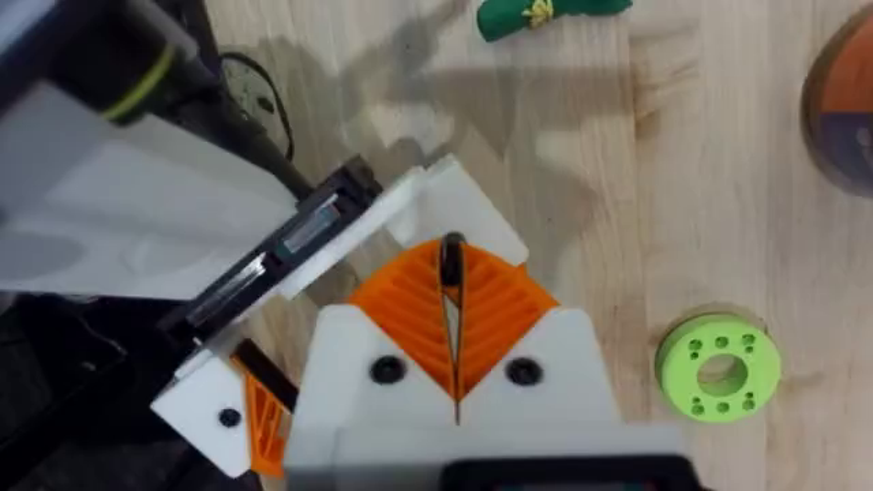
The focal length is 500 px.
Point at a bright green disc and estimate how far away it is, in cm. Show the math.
Location: (723, 400)
Endpoints: (656, 368), (779, 368)
Span in the image = 779 − 656 = 123 px
Actual span ≈ 9.0 cm
Depth = focal length × actual span / span in the image = 500 × 9.0 / 123 = 36.6 cm
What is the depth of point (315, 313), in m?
0.411
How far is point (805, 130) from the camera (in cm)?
35.0
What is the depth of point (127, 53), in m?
0.090
